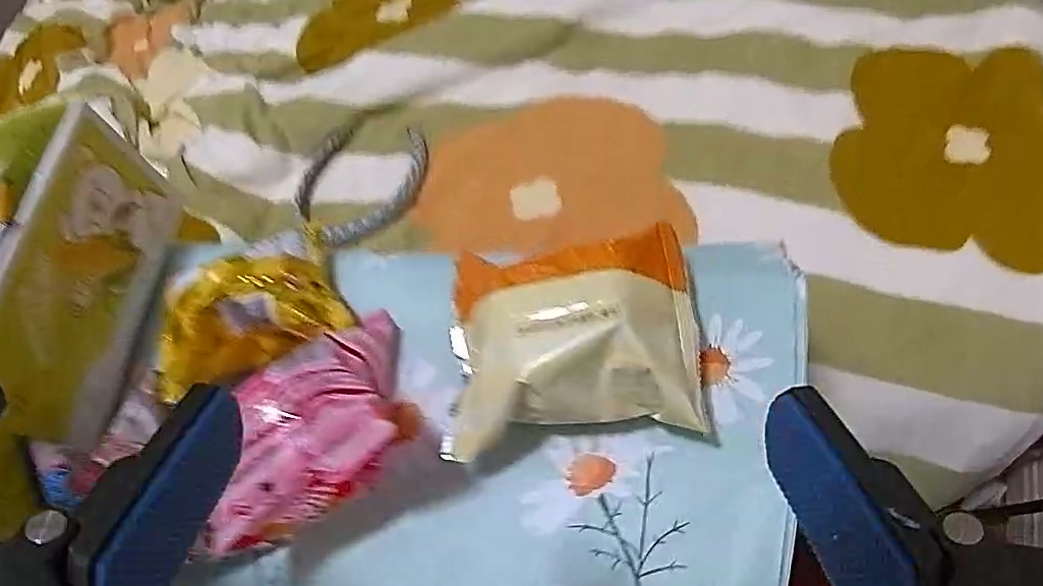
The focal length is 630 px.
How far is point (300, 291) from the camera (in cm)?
31.7
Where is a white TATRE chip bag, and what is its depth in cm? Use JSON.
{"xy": [590, 332], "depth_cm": 24.3}
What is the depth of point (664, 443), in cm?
25.9
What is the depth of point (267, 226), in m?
0.647
